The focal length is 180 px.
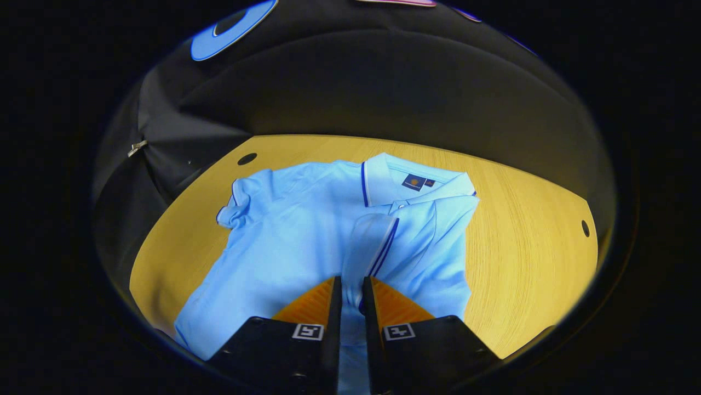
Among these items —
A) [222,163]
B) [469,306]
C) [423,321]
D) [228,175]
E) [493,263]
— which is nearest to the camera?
[423,321]

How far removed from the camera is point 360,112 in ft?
0.95

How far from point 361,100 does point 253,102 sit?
0.26 metres

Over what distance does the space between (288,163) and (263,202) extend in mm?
112

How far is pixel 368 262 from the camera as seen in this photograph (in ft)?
0.51

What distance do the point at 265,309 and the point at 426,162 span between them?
0.33 meters

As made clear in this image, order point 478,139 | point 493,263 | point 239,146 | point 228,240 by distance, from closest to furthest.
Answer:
point 493,263
point 228,240
point 478,139
point 239,146

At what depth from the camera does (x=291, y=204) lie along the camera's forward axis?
228 millimetres

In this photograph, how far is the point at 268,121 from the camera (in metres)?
0.37

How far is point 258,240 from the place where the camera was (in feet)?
0.61

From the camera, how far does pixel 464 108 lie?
0.651ft

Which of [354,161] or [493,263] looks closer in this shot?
[493,263]

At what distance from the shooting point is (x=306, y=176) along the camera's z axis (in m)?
0.27

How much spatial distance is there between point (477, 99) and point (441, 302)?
0.31 m

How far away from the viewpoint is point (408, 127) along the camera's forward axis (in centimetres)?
28.7

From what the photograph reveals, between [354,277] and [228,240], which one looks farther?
[228,240]

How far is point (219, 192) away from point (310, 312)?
1.032ft

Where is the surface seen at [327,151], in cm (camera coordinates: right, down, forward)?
(-4.5, -11.1, 32.3)

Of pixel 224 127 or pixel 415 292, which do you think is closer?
pixel 415 292

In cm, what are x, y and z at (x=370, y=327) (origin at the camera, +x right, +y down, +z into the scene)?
(1.0, 7.6, 7.2)

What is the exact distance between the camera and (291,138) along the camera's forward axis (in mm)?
391

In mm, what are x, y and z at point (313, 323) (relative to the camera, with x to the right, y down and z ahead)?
(-21, 75, 73)

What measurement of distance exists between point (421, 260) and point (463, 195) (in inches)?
5.18
